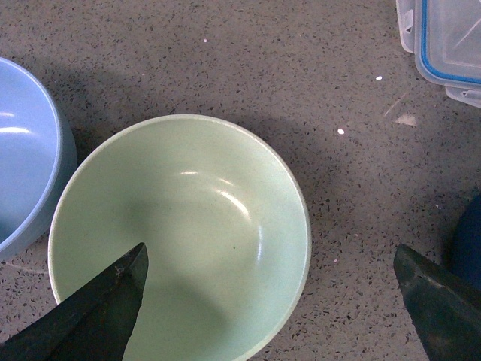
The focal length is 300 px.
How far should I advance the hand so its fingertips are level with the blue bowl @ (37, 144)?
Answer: 12.9 centimeters or so.
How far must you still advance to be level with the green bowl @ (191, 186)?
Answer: The green bowl @ (191, 186): 10.2 centimeters.
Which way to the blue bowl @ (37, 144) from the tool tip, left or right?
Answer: Left, no doubt.
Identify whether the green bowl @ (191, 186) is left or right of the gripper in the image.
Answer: Going by the photo, left.
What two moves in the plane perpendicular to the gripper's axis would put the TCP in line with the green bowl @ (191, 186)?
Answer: Move 4.2 centimeters to the left and 3.5 centimeters down.
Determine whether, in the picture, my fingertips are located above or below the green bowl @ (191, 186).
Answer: The fingertips appear below the green bowl @ (191, 186) in the picture.
